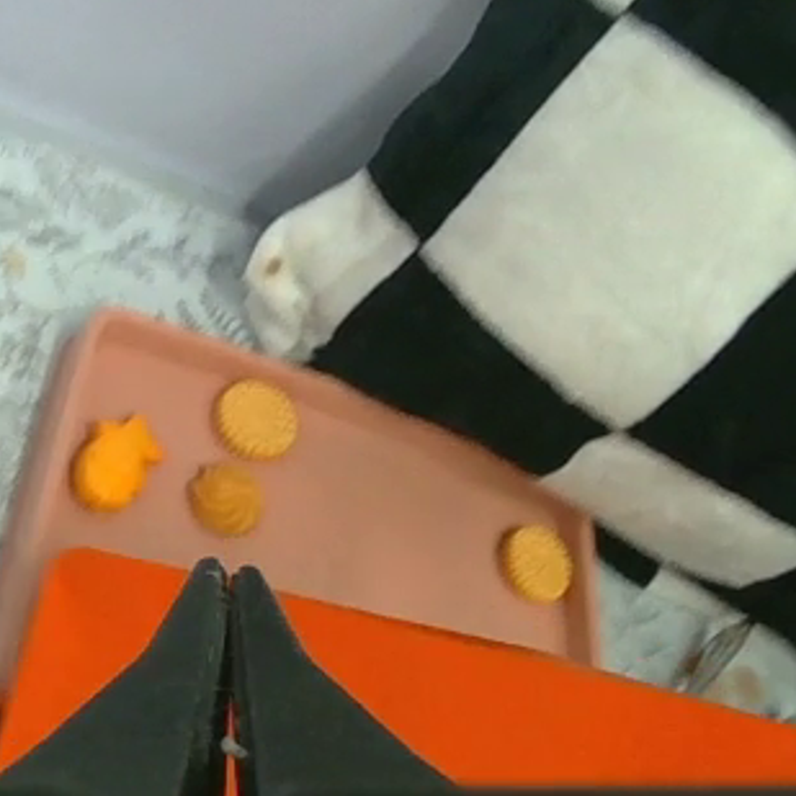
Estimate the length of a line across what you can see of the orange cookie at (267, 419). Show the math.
Physical span: about 4.8 cm
Endpoints: (215, 419), (297, 419)
Span in pixels = 297 - 215 = 82 px
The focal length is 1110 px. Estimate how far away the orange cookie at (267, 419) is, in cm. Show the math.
Depth = focal length * physical span / span in pixels = 1110 * 4.8 / 82 = 65.0 cm
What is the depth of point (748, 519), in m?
0.62
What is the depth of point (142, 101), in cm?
66.5
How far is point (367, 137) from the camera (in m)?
0.68
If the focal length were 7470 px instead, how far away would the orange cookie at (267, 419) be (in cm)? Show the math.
Depth = focal length * physical span / span in pixels = 7470 * 4.8 / 82 = 437.3 cm
